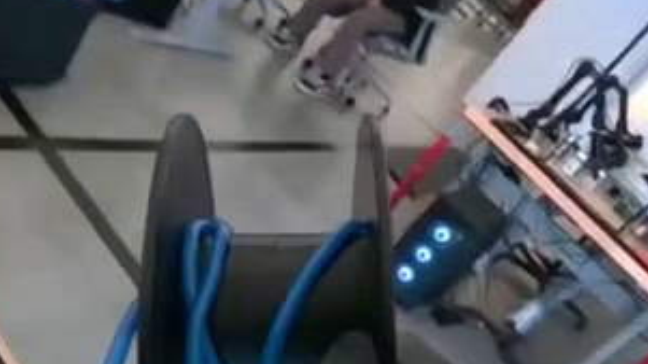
What's farther from the viewpoint: pixel (448, 257) or pixel (616, 91)?
=> pixel (616, 91)
how much behind pixel (502, 136) is pixel (420, 194)
In m, please.
=> about 0.61 m
Can you tell how far the black spool at (261, 317) is from the camera, in m?
=> about 0.12 m
Along the viewing direction, how far away is pixel (410, 194), in m?
=> about 3.33 m
What's the z-distance of pixel (504, 319) from the camera, in m?
=> about 3.27 m
